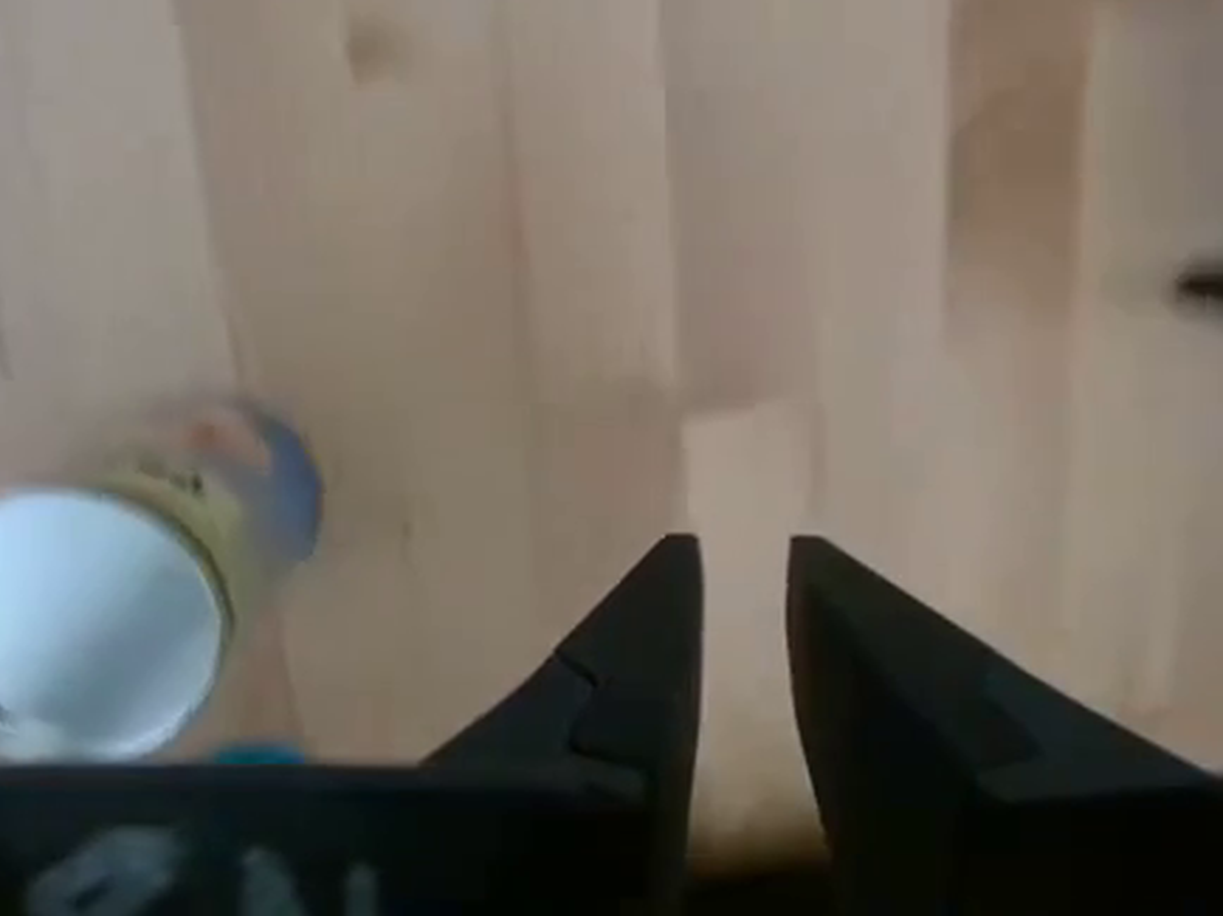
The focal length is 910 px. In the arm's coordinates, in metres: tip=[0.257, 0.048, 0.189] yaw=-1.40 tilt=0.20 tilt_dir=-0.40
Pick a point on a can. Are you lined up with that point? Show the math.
Can: at (85, 593)
Spot straight below the gripper: (629, 349)
Gap right in the picture ≈ -0.129 m
Gap up in the picture ≈ -0.041 m
Picture right, in the arm's axes = (cos(yaw), sin(yaw)) = (cos(-1.40), sin(-1.40)) = (0.170, -0.985)
Picture up, in the arm's axes = (-sin(yaw), cos(yaw)) = (0.985, 0.170)
Move = gap right × picture right + gap up × picture up = -0.129 × (0.170, -0.985) + (-0.041) × (0.985, 0.170) = (-0.062, 0.120) m
Target = tip + move = (0.257, 0.048) + (-0.062, 0.120) = (0.195, 0.168) m
Distance to move = √((-0.062)² + 0.120²) = 0.135 m
Lined up (within 0.02 m)? 0.135 ≥ 0.02, so no
